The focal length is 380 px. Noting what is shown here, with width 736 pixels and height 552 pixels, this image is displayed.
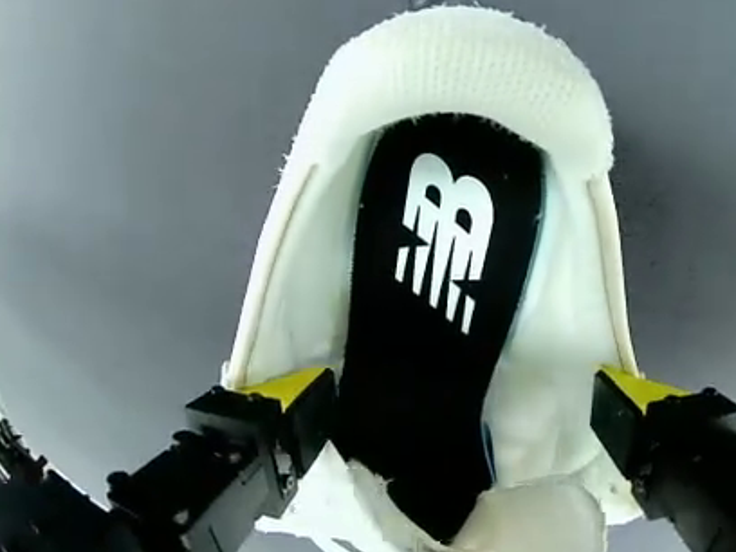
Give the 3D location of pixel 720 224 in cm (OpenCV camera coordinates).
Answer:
(17.8, -2.2, 13.0)

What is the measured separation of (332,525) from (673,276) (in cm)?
19.1

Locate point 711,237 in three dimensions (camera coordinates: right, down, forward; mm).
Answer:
(173, -16, 134)

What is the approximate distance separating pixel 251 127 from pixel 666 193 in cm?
19.8

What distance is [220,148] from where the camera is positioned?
0.549 ft

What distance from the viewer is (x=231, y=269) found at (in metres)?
0.19

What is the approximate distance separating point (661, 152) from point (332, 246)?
15.0 centimetres

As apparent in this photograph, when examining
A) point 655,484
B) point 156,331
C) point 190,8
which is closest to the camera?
point 655,484

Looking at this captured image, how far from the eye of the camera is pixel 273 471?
75 millimetres

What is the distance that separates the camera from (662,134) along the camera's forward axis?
0.408 ft

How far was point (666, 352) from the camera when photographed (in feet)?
0.53

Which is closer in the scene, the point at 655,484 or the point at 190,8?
the point at 655,484

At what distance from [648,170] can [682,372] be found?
5.04 inches

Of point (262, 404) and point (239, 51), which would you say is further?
point (239, 51)

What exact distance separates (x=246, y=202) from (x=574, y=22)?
17.1cm

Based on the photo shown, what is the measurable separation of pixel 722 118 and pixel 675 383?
0.517ft

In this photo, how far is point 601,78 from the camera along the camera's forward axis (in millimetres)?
123

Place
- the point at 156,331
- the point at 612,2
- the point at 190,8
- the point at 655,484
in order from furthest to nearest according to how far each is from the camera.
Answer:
the point at 156,331 → the point at 190,8 → the point at 612,2 → the point at 655,484

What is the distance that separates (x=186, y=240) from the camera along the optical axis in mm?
188

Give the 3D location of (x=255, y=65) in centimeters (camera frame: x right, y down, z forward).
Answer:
(-5.8, -9.3, 15.1)

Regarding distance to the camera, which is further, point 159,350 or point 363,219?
point 159,350

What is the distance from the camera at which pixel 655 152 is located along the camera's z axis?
0.13 meters

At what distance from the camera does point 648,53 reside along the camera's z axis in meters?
0.11
